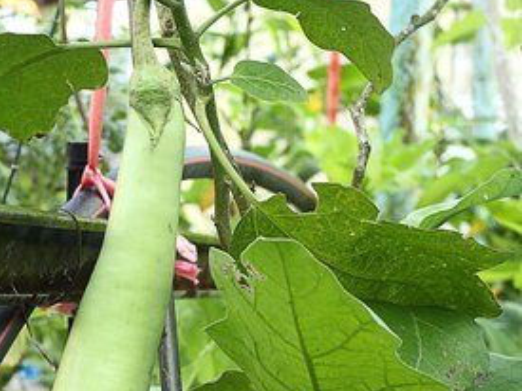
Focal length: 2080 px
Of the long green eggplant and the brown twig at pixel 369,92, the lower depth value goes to the long green eggplant.
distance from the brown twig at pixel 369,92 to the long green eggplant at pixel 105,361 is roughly 29.6 cm
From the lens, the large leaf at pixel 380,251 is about 94.9 cm away.
